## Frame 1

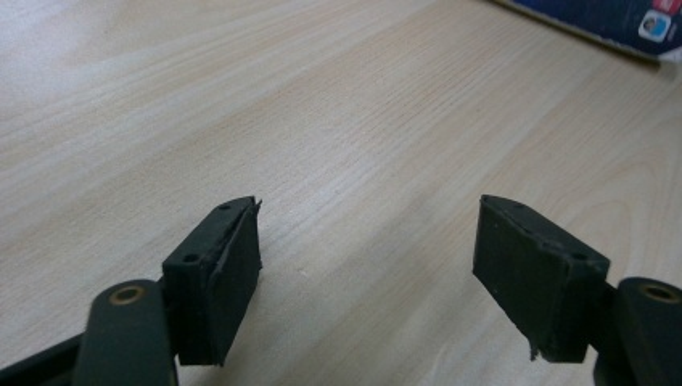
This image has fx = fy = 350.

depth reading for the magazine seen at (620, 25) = 18 cm
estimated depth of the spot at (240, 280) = 8 cm
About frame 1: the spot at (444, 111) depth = 15 cm
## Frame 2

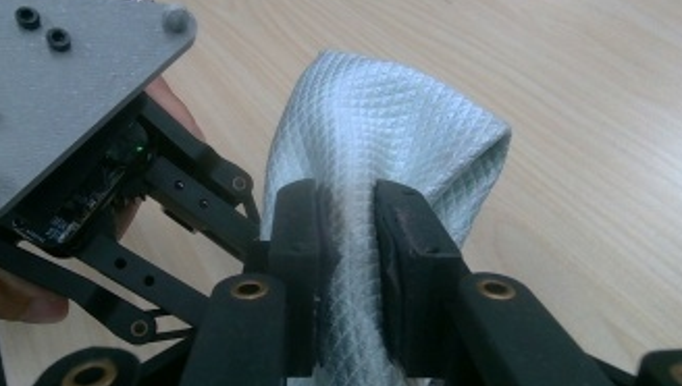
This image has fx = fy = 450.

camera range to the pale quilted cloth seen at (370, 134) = 11 cm
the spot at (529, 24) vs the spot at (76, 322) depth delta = 15 cm
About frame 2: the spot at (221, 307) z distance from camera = 6 cm
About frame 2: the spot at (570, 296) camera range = 24 cm
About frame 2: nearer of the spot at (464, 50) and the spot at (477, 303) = The spot at (477, 303)
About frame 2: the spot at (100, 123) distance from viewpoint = 9 cm
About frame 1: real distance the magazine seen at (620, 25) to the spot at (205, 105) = 21 cm
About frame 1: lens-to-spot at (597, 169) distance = 15 cm
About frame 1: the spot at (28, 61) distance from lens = 13 cm
